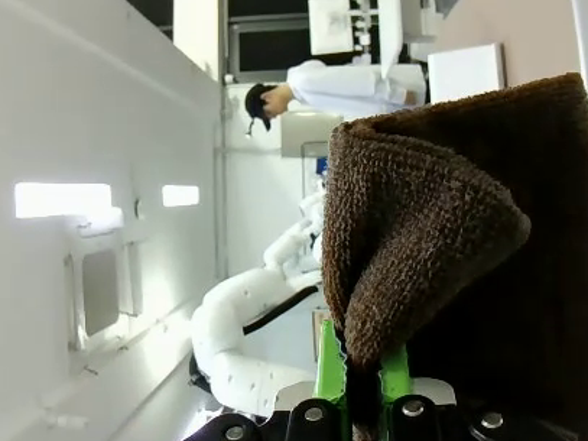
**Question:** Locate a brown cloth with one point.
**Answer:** (454,255)

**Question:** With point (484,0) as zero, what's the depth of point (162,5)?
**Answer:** 545 centimetres.

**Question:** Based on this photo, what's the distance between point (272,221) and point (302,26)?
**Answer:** 255 centimetres.

